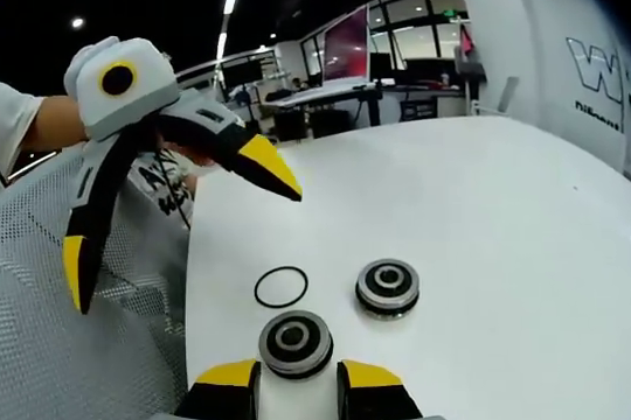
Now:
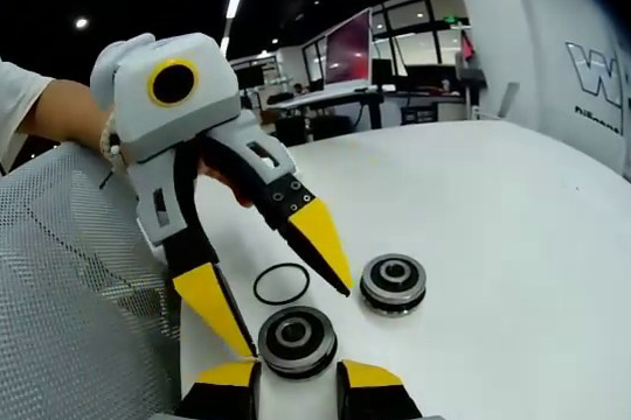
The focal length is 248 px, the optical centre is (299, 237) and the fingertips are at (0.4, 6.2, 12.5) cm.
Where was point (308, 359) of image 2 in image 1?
[306, 361]
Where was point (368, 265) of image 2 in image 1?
[363, 271]
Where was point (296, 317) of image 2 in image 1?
[294, 322]
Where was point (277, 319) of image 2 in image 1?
[277, 323]
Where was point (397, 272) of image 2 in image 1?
[391, 277]
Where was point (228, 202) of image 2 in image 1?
[229, 203]
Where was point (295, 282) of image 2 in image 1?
[293, 286]
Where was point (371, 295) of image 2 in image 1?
[366, 300]
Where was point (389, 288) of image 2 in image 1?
[383, 294]
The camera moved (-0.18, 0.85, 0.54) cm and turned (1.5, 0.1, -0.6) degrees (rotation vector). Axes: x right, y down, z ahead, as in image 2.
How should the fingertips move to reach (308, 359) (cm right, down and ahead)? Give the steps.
Match in image 1: (306, 361)
Lens distortion: too large to triangulate
Estimated depth ≈ 11.2 cm
Right of the camera ≈ 0.5 cm
Down from the camera ≈ 6.0 cm
Offset = (right, down, depth) - fingertips = (0.5, 6.0, 11.2) - (0.4, 6.2, 12.5) = (0.1, -0.2, -1.3) cm
Would closing now pinch that exact spot? yes
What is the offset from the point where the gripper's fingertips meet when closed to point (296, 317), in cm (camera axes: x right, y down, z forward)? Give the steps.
Match in image 1: (294, 322)
Lens distortion: small
Without the rotation = (294, 322) rotated by (-1.5, -0.1, 0.6) degrees = (293, 329)
Shift in y = 329 - 317 = 12 px
Pixels from centre = 329 - 237 = 92 px
Depth = (focal length * move down - pixels from centre * move ahead) / shift = (248 * 0.85 - 92 * 0.54) / 12 = (210.8 - 49.68) / 12 = 161.12 / 12 = 13.4 cm
Right of the camera ≈ -0.2 cm
Down from the camera ≈ 4.5 cm
Offset = (right, down, depth) - fingertips = (-0.2, 4.5, 13.4) - (0.4, 6.2, 12.5) = (-0.6, -1.7, 0.9) cm
Would closing now pinch that exact spot? maybe
